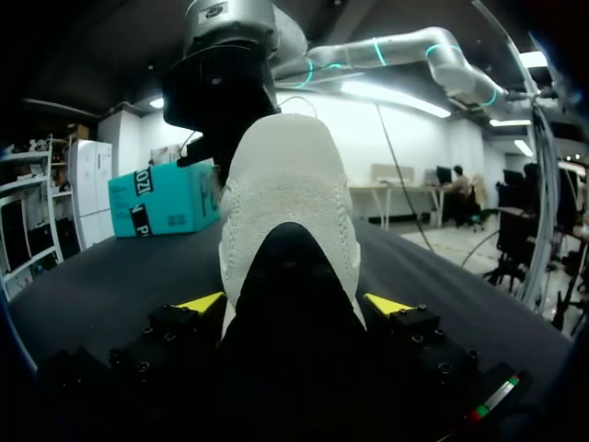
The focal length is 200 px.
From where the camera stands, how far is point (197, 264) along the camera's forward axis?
0.723ft

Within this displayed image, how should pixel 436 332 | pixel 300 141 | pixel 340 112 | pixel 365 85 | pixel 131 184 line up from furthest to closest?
pixel 340 112 → pixel 365 85 → pixel 131 184 → pixel 300 141 → pixel 436 332

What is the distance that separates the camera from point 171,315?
6.4 cm

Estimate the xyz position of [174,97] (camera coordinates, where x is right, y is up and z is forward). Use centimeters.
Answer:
(-7.0, 7.5, 7.8)

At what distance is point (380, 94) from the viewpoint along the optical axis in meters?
2.673

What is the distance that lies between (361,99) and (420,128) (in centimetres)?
145.5

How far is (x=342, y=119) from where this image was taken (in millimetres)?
2955

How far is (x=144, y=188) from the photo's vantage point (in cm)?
33.8

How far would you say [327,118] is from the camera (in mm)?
2929

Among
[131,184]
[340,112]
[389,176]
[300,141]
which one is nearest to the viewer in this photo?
[300,141]

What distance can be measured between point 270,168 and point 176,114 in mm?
73

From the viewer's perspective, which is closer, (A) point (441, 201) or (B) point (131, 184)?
(B) point (131, 184)

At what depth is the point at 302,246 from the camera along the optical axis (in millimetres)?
84

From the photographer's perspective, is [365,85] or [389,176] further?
[389,176]

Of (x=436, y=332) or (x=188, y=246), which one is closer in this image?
(x=436, y=332)

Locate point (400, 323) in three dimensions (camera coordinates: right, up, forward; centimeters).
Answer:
(4.2, -3.9, 6.1)

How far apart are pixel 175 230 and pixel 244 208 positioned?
363 mm

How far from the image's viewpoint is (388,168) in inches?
124.36

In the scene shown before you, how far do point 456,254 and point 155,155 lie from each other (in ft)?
16.177

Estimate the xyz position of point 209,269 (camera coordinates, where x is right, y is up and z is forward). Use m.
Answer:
(-0.100, -0.051, 0.208)

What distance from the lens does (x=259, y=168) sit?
0.096m

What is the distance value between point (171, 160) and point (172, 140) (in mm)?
376

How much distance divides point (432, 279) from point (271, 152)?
0.580 ft
